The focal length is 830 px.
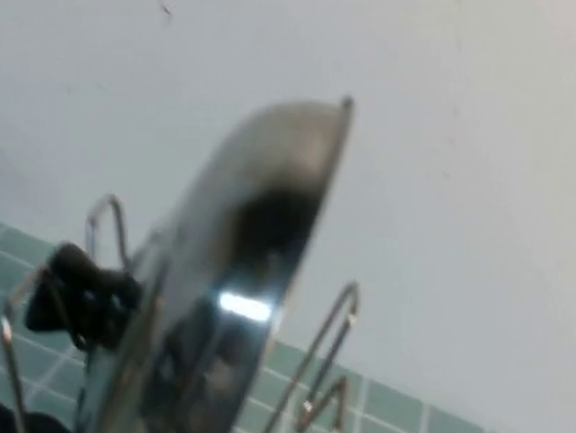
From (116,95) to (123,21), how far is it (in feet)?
0.171

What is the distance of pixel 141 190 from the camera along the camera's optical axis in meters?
0.619

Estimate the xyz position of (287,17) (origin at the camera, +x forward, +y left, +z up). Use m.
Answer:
(0.548, 0.001, 0.127)

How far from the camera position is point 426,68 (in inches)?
21.29

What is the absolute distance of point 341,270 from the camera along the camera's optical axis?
0.610 meters

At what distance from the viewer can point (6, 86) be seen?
2.008ft

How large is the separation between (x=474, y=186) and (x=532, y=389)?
0.537 ft

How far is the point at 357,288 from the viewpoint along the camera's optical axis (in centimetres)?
61.2

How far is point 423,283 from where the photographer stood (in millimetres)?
600

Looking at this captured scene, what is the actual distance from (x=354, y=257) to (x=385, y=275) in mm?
25

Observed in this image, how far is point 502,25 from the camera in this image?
20.53 inches

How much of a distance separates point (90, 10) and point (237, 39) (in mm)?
105

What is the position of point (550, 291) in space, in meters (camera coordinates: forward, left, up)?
(0.582, -0.179, -0.052)

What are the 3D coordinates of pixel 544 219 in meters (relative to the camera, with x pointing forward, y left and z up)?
(0.563, -0.168, -0.003)

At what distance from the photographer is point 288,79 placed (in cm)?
56.3

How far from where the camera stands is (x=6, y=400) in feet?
1.481

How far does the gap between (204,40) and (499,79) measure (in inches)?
7.53

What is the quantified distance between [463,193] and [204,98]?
0.613ft
